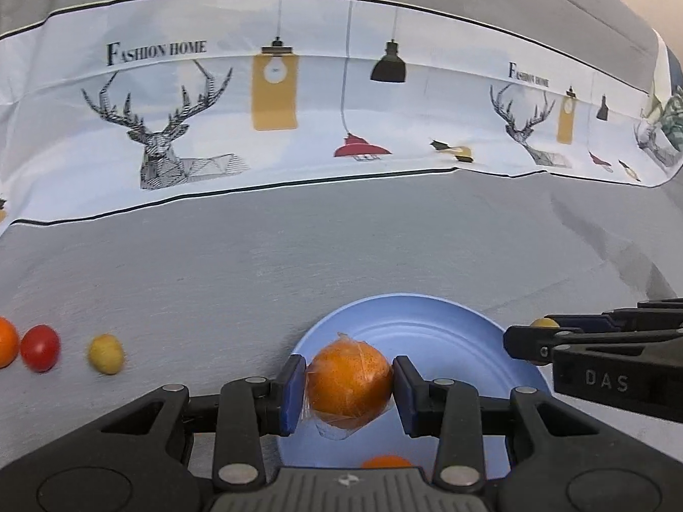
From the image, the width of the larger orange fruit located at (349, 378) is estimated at 1.4 inches.
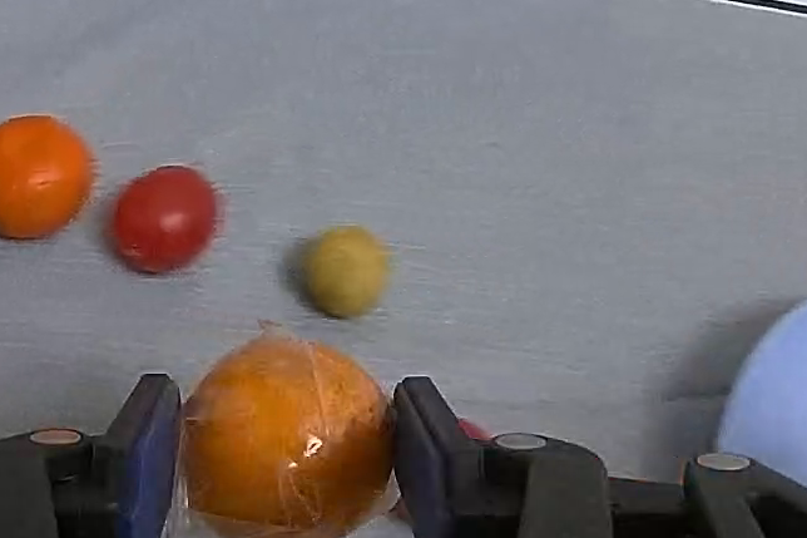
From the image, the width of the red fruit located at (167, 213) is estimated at 1.2 inches.
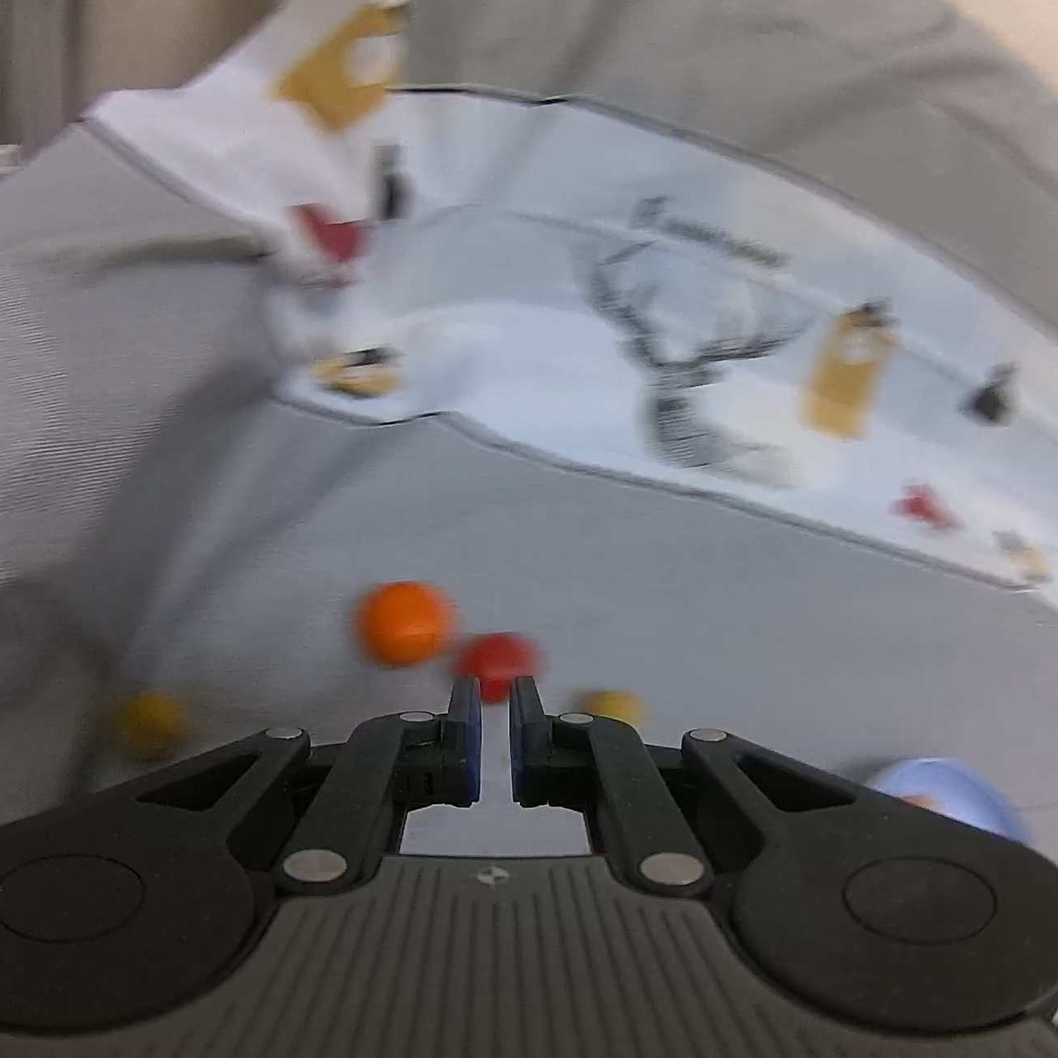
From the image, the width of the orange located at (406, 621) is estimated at 1.7 inches.
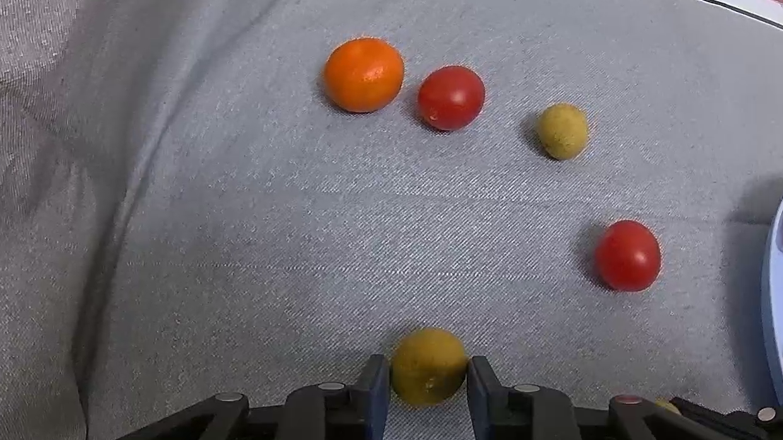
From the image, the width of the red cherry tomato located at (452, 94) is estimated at 1.2 inches.
